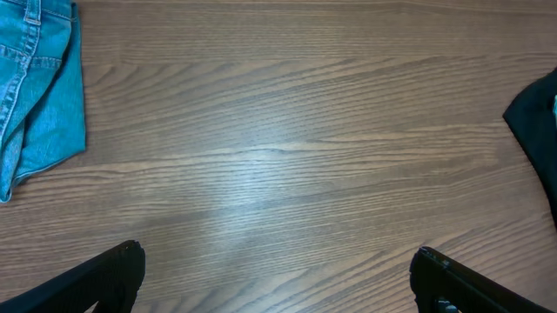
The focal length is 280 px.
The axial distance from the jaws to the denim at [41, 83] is 225 millimeters.
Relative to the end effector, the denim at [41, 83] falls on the left.
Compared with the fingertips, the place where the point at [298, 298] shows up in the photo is lower.
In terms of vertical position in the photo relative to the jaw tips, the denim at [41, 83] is further up.
